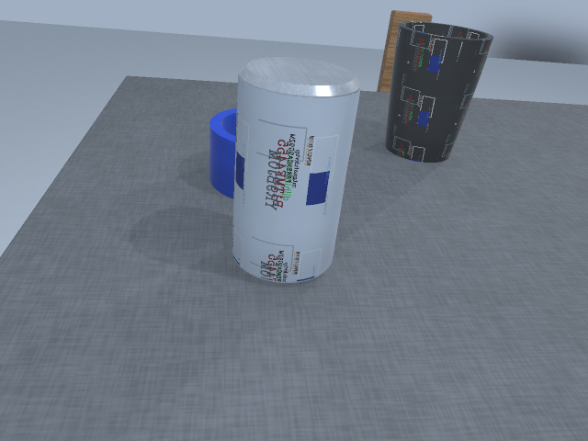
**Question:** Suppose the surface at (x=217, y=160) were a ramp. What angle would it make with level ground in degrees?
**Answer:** 90

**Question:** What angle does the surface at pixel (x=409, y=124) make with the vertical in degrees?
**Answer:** 5

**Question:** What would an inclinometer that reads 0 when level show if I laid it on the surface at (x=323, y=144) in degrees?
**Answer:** 90

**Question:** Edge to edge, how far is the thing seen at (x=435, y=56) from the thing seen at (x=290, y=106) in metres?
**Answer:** 0.18

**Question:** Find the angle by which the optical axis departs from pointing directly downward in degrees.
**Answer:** 59

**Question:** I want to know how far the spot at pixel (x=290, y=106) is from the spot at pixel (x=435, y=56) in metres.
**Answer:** 0.25

